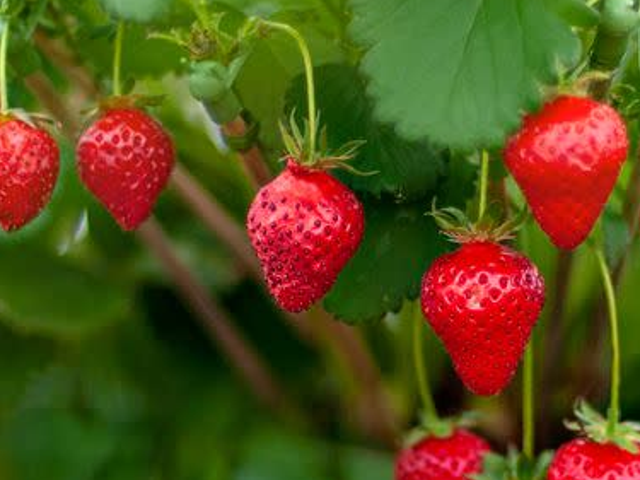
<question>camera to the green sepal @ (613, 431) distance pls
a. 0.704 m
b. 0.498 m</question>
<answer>b</answer>
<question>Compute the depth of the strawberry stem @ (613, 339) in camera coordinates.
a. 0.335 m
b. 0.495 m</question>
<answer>b</answer>
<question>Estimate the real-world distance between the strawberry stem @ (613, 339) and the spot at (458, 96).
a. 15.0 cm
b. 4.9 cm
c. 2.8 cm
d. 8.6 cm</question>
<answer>d</answer>
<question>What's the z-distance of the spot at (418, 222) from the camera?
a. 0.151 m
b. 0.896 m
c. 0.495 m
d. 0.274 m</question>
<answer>c</answer>
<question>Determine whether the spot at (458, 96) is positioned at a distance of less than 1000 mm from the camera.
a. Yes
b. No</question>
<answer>a</answer>
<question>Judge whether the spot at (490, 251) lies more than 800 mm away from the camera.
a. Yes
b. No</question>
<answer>b</answer>
